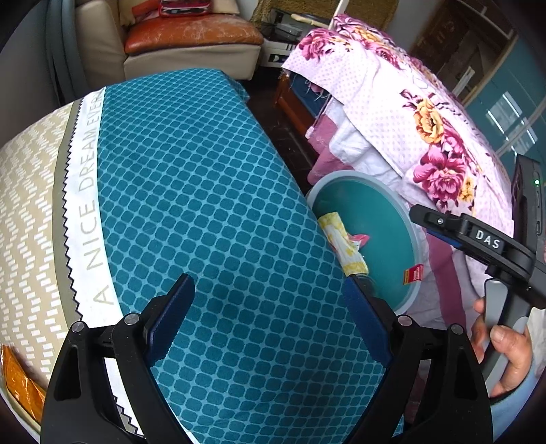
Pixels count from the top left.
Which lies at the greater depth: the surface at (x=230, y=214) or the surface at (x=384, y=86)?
As for the surface at (x=230, y=214) and the surface at (x=384, y=86), the farther away is the surface at (x=384, y=86).

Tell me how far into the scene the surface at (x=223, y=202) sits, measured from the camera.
The range from the camera to the surface at (x=223, y=202) is 0.175m.

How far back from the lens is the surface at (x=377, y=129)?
The surface at (x=377, y=129) lies at roughly 0.379m from the camera.

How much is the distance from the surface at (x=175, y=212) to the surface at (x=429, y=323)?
The distance of the surface at (x=175, y=212) from the surface at (x=429, y=323) is about 0.558m.

